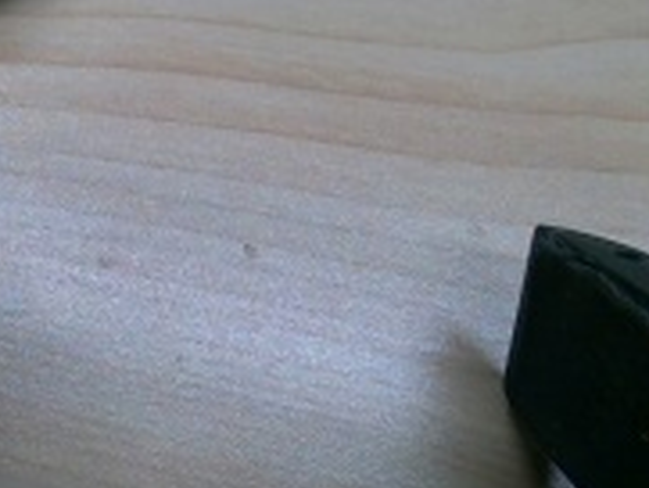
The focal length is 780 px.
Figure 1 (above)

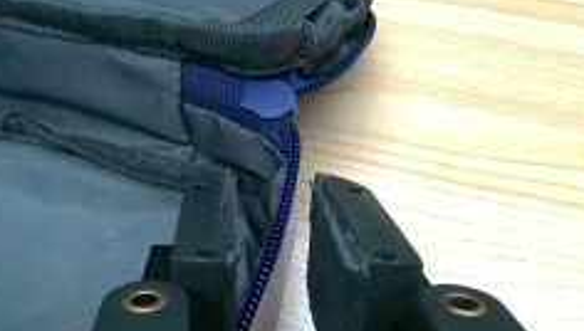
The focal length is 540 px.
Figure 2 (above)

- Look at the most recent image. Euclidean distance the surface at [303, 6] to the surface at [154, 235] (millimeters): 74
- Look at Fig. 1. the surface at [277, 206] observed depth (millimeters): 116
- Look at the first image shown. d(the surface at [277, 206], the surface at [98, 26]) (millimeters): 44
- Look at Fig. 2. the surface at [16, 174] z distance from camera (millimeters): 156
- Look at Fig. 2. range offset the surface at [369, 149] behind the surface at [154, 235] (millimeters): 33
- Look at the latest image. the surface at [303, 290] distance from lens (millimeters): 136
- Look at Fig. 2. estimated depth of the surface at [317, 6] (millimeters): 154
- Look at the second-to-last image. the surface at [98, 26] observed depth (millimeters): 125
